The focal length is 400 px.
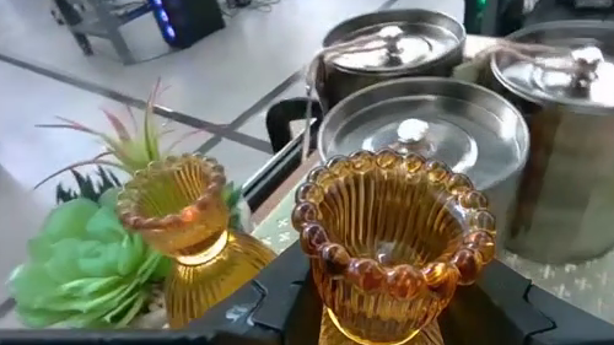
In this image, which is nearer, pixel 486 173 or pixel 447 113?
pixel 486 173

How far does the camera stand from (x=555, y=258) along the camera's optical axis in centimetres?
18.8

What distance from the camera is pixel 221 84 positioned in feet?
8.990

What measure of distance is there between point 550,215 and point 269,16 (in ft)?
12.223

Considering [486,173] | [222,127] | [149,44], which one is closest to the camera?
[486,173]

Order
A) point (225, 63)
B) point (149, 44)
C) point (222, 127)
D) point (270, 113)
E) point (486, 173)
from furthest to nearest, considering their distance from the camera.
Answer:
point (149, 44) > point (225, 63) > point (222, 127) > point (270, 113) > point (486, 173)

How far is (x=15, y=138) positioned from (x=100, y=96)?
56.1cm

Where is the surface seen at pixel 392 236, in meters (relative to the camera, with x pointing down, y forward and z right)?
(0.016, 0.097, 0.021)

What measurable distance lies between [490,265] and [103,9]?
3.461m

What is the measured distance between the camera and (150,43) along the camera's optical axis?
3.379 meters

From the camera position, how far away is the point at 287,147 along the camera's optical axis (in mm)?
508

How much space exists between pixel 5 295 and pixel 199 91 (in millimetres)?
1555

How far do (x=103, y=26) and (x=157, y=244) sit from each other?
343.9 centimetres

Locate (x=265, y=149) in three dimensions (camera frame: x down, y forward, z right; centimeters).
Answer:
(-11.7, 206.8, -20.5)

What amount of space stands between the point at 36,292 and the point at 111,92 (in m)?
3.014

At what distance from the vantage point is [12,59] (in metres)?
3.806

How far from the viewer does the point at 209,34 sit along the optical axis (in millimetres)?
3458

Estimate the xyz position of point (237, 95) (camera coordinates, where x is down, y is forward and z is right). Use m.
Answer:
(-0.486, 2.580, -0.432)

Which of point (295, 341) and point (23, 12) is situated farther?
point (23, 12)

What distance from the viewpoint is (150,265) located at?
228 mm

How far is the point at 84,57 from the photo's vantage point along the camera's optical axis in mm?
3524

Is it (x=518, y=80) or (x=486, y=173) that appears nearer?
(x=486, y=173)

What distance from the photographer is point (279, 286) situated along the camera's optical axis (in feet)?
0.241
